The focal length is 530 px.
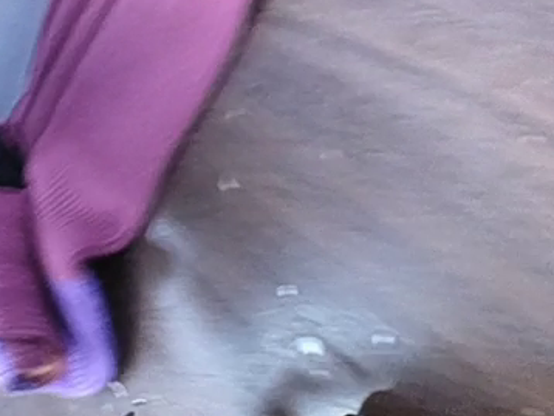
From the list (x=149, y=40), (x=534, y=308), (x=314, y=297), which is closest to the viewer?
(x=534, y=308)

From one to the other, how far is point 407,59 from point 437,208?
0.098ft

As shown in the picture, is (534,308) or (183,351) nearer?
(534,308)

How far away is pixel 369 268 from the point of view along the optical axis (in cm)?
10.1

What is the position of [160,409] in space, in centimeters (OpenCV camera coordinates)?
(-2.9, 5.2, 12.6)

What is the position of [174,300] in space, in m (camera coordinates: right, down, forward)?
(-0.025, 0.023, 0.126)

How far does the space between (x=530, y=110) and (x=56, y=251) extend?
0.113 metres

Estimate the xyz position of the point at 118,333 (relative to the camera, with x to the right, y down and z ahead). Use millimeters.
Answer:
(-42, 34, 135)

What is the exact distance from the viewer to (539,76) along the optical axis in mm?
86

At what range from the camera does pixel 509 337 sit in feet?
0.282

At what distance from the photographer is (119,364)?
0.134 m

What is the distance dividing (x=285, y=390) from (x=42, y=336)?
2.34 inches

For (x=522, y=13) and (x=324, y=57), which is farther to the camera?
(x=324, y=57)

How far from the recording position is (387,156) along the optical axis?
101 mm

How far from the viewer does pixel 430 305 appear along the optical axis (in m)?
0.094

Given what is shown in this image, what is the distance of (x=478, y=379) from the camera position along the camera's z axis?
0.289 ft

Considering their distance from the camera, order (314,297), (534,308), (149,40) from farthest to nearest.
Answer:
(149,40) > (314,297) > (534,308)

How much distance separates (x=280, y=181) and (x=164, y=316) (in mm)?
46

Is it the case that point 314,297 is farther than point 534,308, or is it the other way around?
point 314,297

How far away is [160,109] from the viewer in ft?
0.416

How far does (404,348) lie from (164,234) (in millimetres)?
65

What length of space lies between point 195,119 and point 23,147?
0.062 meters

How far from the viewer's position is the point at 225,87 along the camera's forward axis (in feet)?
0.402
